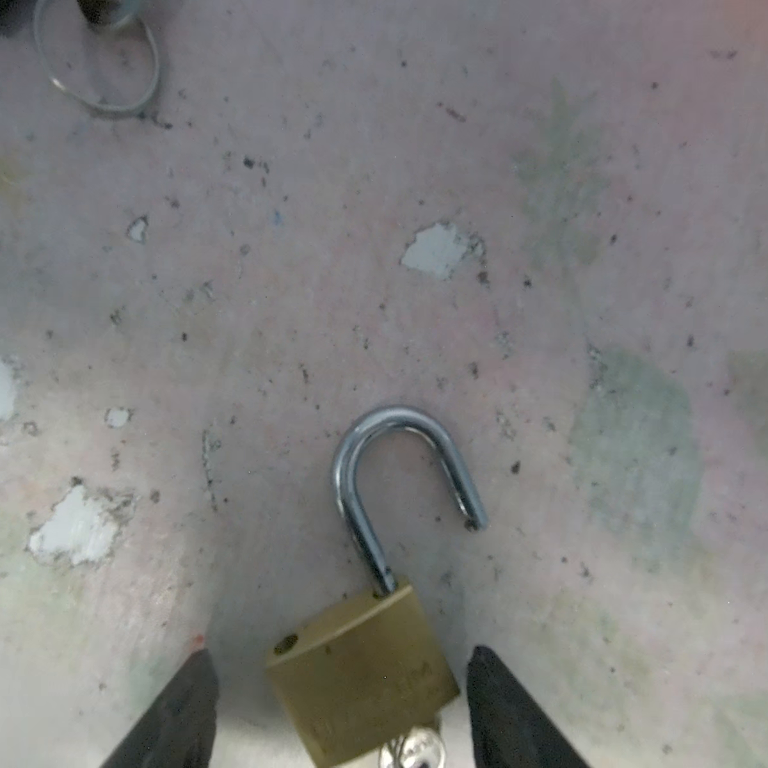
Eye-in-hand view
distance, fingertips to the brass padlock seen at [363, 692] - 0.8 cm
